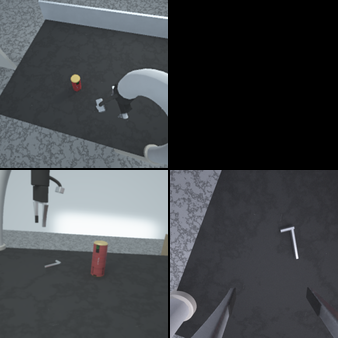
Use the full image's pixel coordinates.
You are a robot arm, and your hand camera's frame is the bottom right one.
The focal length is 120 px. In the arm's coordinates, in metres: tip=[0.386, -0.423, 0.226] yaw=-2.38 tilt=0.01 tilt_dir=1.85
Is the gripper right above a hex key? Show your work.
Hex key: pixel (292, 238)
Spot straight below the gripper: (265, 255)
Gap right in the image ≈ 0.065 m
Gap up in the image ≈ 0.045 m
Image right, in the arm's axes = (cos(yaw), sin(yaw)) = (cos(-2.38), sin(-2.38)) = (-0.724, -0.690)
Image up, in the arm's axes = (-sin(yaw), cos(yaw)) = (0.690, -0.724)
Move = gap right · image right + gap up · image up = 0.065 · (-0.724, -0.690) + 0.045 · (0.690, -0.724) = (-0.016, -0.077) m
Target = tip + move = (0.386, -0.423) + (-0.016, -0.077) = (0.370, -0.500) m
Distance to move = √((-0.016)² + (-0.077)²) = 0.079 m
Lined up (within 0.02 m)? 0.079 ≥ 0.02, so no
